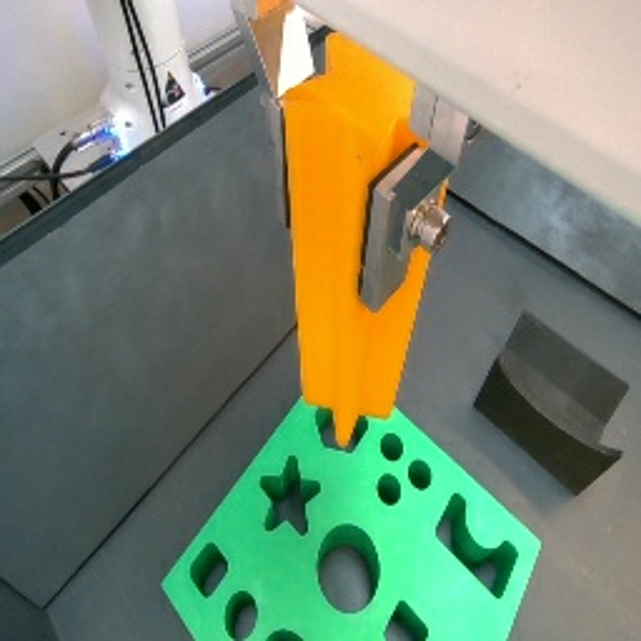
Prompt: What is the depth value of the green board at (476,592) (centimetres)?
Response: 31.7 cm.

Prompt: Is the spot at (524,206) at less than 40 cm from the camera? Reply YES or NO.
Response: NO.

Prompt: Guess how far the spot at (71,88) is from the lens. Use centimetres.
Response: 78.2 cm.

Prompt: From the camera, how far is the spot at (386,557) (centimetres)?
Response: 33.0 cm.

